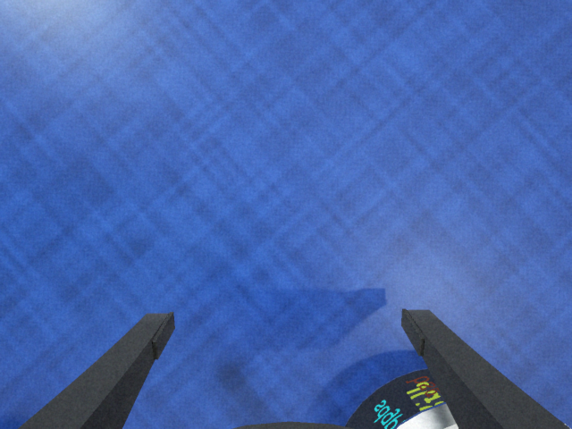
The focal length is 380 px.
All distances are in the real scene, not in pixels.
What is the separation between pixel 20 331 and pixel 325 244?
120 mm

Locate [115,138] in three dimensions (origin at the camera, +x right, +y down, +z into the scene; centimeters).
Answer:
(-6.6, -2.9, 14.6)

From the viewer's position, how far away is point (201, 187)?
145mm

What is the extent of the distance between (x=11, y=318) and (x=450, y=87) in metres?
0.189

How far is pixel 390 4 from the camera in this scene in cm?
14.9

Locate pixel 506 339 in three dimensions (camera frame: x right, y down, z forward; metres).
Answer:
(0.083, 0.047, 0.142)

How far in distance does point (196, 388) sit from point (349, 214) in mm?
87

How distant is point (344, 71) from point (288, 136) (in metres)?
0.033

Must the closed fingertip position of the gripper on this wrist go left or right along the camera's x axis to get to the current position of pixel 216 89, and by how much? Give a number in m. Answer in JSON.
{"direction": "left", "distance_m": 0.027}

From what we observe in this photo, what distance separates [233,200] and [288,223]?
0.074 feet

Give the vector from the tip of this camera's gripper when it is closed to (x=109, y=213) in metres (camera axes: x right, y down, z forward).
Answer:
(-0.068, -0.034, 0.022)

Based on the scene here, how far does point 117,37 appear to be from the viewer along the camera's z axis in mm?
148

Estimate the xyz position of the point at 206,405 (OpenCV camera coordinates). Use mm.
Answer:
(-29, 71, 141)

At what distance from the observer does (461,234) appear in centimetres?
14.4

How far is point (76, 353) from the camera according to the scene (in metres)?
0.142

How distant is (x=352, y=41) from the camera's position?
0.485 ft

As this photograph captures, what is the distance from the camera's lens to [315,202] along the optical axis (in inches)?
5.70

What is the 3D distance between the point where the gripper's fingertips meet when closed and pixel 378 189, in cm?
6.0

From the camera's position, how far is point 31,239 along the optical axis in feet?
0.472

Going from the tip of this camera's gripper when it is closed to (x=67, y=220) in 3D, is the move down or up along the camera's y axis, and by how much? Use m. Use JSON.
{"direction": "up", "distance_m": 0.032}

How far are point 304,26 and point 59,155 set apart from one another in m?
0.107

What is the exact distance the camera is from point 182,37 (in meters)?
0.148
